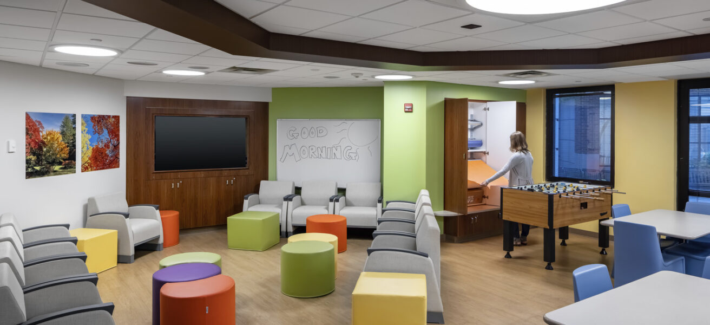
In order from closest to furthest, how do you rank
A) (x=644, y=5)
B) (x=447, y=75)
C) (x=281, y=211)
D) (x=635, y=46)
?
1. (x=644, y=5)
2. (x=635, y=46)
3. (x=447, y=75)
4. (x=281, y=211)

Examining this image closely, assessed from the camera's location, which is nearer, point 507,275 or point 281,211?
point 507,275

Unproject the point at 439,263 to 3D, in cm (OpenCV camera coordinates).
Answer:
(80, 96, 448)

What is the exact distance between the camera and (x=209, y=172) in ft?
26.8

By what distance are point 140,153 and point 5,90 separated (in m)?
2.48

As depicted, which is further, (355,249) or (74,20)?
(355,249)

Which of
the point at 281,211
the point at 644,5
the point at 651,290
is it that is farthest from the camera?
the point at 281,211

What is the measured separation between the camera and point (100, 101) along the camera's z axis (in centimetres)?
690

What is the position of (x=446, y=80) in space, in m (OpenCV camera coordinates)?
(1.41, -1.25, 7.22)

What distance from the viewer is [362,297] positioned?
12.1 ft

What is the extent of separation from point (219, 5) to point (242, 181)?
17.6ft

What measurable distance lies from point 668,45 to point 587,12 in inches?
70.5

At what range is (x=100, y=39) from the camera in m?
4.10

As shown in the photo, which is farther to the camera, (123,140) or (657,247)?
(123,140)

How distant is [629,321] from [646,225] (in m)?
2.11

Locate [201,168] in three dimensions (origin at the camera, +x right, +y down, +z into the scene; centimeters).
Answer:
(-266, 11, 816)

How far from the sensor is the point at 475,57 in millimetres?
5617

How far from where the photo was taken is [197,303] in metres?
3.72

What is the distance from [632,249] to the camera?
14.0ft

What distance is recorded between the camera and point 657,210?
5.64m

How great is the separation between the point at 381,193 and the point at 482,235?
5.91 ft

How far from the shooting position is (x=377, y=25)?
13.6 ft

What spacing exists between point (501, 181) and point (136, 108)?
6.20m
